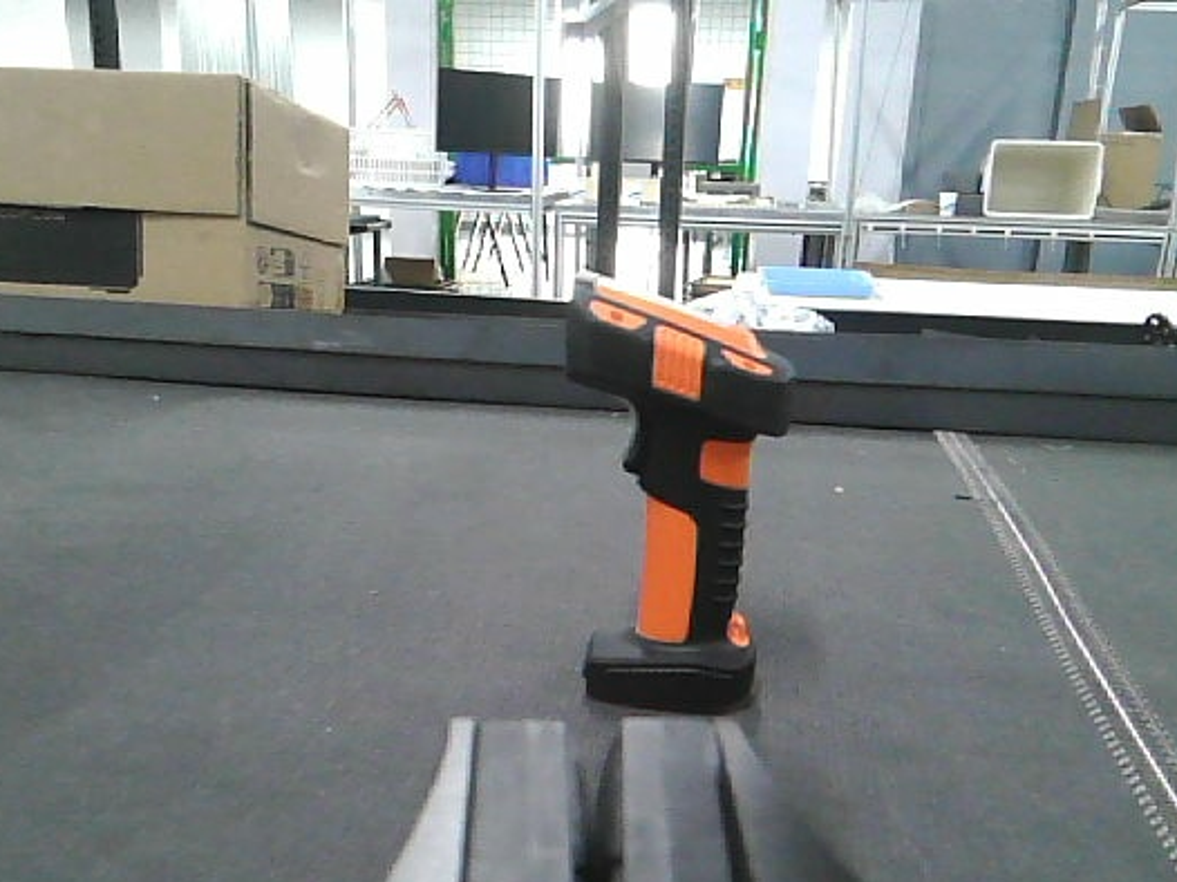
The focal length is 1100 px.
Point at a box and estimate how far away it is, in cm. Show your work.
Pixel: (97, 184)
Opposite edges: (106, 296), (115, 72)
Apparent size = sqrt((115 - 106)**2 + (296 - 72)**2) = 224 px
Actual size ~ 21.7 cm
Distance = focal length * actual size / apparent size = 1100 * 21.7 / 224 = 106.6 cm
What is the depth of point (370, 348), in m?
1.09
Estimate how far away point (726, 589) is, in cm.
50.1
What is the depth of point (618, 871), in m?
0.10
